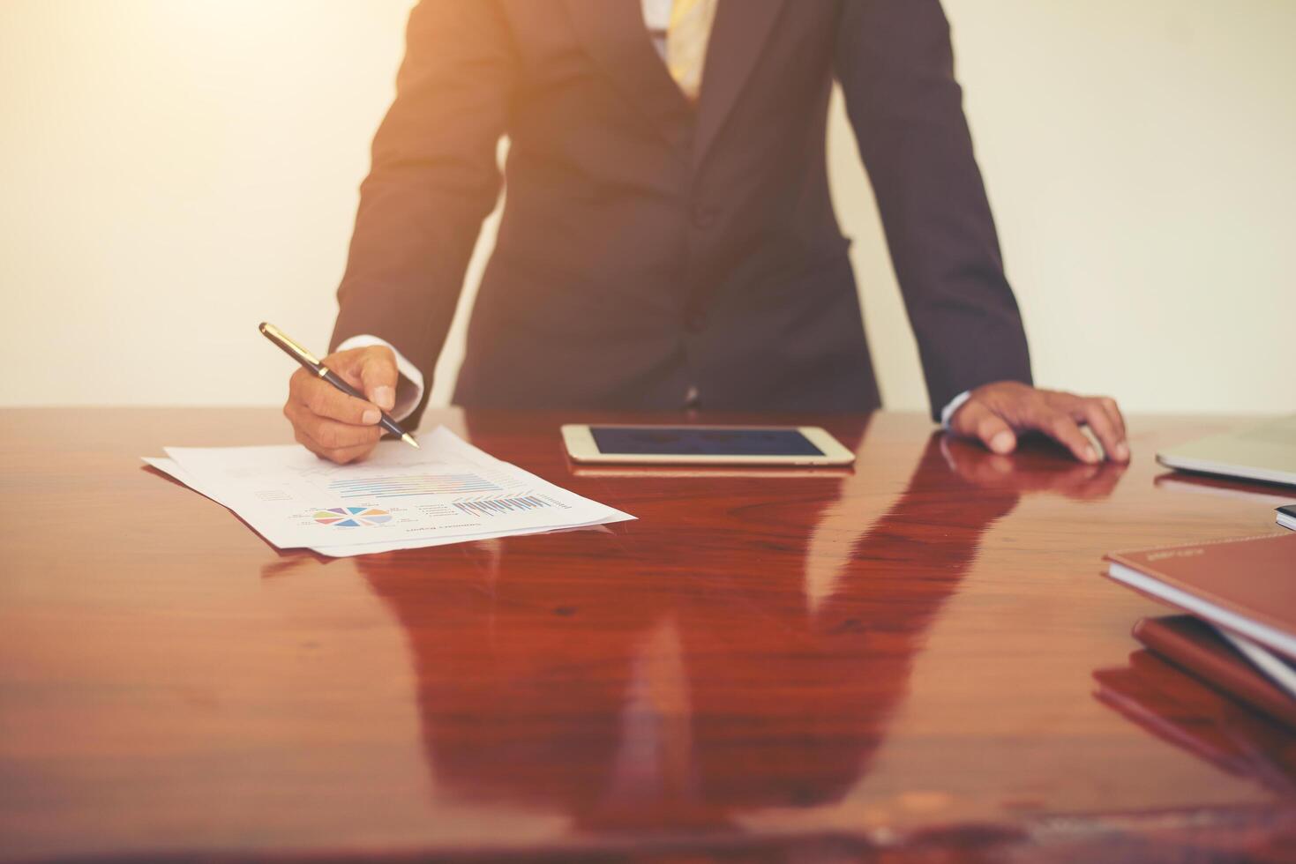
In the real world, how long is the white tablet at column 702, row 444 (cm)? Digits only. 19.5
